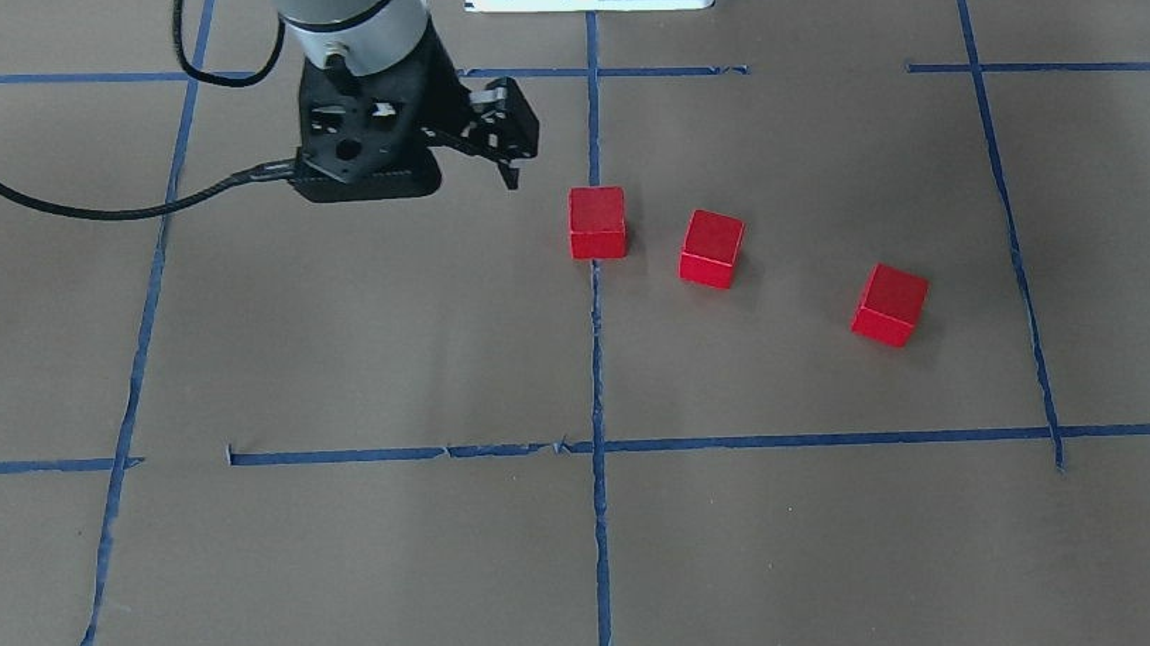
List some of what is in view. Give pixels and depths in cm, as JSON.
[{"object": "short horizontal blue tape", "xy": [31, 464], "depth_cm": 80.9}, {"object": "torn horizontal blue tape", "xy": [337, 456], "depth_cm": 82.0}, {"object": "centre vertical blue tape", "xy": [606, 629], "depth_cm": 77.6}, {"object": "wrinkled vertical blue tape", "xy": [985, 119], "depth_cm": 99.7}]
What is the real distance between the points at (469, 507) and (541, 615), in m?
0.108
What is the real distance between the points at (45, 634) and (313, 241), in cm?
38.3
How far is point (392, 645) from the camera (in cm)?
76.1
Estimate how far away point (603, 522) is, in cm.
81.2
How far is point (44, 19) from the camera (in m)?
0.992
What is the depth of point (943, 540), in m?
0.814
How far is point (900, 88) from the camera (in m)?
1.008
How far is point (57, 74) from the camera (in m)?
0.969
